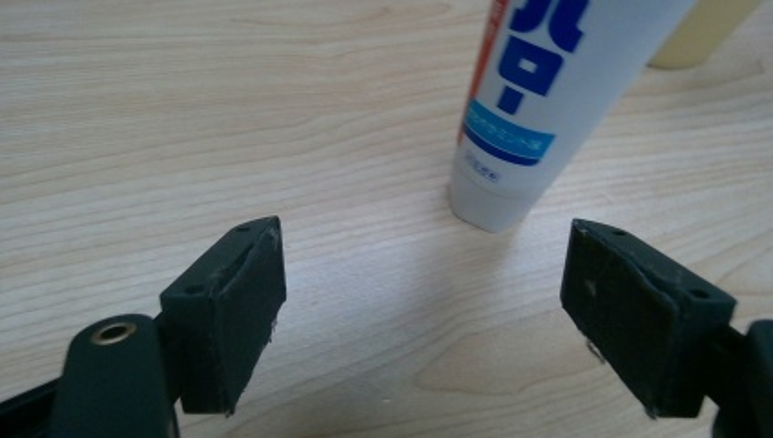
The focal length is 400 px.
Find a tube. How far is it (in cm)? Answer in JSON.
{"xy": [536, 101], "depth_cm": 11.0}
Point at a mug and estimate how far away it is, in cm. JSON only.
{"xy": [702, 30], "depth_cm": 21.8}
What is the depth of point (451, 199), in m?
0.168
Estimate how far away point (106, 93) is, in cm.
19.4
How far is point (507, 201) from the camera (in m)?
0.146
